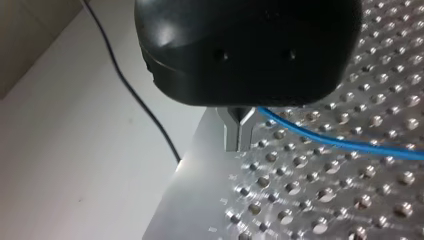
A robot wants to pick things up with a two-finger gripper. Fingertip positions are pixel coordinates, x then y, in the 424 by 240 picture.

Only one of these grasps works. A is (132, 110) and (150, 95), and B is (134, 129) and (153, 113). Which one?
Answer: A

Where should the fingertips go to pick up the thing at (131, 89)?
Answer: [[126, 94], [137, 85]]

